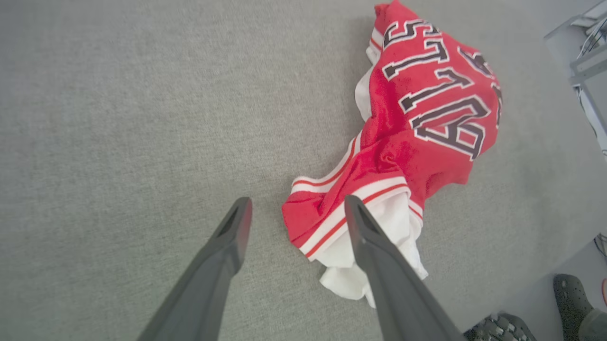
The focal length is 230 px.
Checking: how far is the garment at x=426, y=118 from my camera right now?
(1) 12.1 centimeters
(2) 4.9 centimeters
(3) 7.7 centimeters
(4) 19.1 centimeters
(4)
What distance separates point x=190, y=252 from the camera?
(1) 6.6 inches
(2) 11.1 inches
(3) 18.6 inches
(1)
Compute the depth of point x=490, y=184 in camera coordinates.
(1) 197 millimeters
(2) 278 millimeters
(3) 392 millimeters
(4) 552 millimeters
(2)
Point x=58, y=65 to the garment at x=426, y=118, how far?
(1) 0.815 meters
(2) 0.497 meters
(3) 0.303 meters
(3)
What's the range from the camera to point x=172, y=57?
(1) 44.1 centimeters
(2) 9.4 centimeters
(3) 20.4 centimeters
(3)
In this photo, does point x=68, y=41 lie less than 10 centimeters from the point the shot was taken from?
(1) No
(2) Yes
(1)
